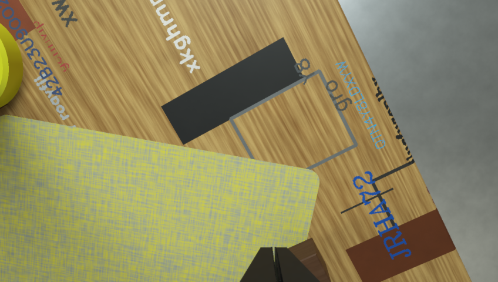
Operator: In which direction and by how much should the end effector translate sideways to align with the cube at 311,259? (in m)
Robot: right by 0.042
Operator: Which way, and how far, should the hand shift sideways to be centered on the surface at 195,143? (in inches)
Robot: left by 2.5
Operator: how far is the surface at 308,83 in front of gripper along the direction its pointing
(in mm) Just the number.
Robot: 145
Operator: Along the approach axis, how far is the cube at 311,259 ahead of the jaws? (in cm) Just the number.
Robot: 11.8
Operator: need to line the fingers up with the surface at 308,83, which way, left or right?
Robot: right
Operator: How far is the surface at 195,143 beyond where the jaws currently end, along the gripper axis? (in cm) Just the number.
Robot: 15.2
